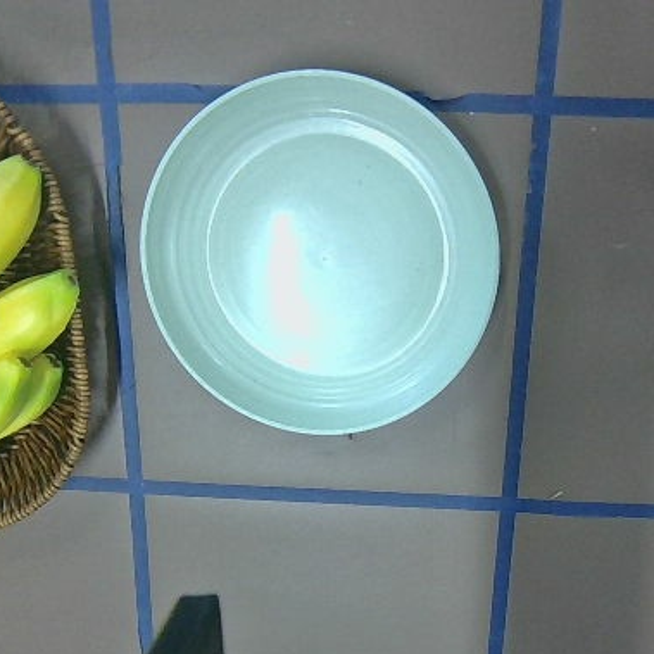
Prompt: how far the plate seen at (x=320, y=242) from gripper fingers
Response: around 33.1 cm

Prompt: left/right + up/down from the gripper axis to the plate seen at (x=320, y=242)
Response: 6.7 cm left / 7.1 cm up

